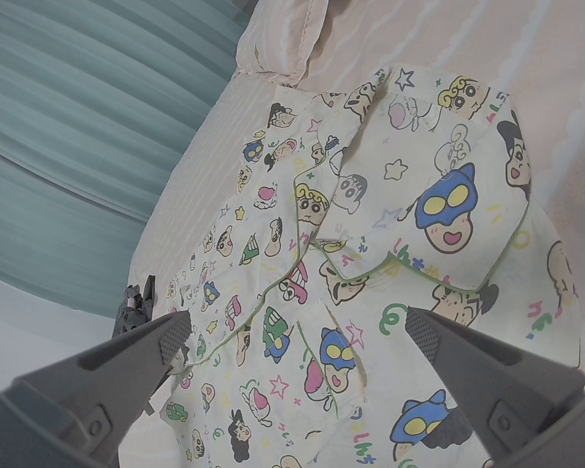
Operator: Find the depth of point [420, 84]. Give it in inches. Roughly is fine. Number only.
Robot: 7
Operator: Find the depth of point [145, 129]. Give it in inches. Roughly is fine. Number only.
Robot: 50
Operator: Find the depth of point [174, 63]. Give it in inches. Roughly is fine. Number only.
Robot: 43
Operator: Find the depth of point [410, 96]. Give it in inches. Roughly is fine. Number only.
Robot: 7
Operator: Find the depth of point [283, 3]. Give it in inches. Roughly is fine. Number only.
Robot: 13
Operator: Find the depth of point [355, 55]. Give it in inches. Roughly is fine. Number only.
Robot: 11
